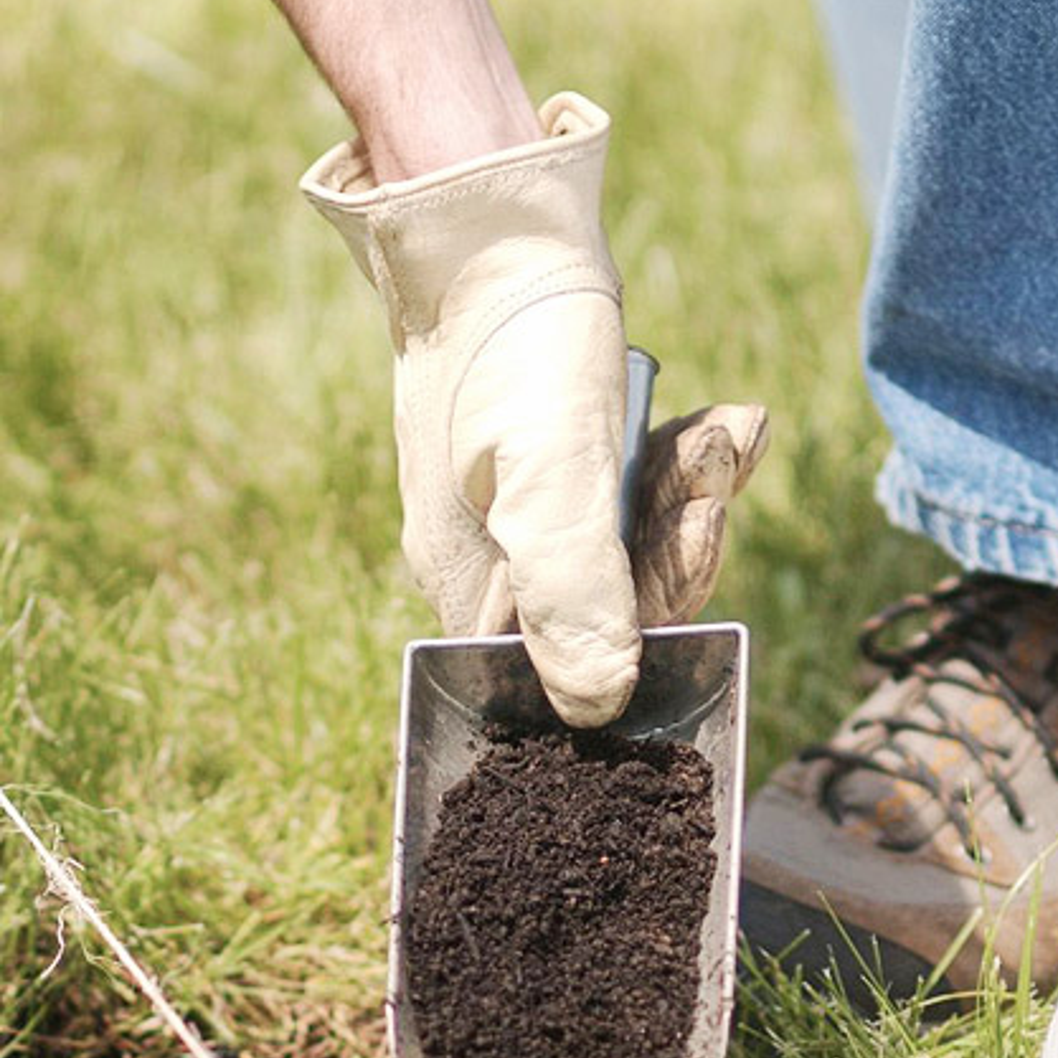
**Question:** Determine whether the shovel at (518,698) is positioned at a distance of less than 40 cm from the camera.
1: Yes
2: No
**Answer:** 2

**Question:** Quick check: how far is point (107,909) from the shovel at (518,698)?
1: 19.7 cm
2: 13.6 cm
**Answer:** 1

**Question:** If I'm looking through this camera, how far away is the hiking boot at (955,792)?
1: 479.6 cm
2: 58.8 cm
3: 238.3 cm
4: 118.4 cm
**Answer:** 4

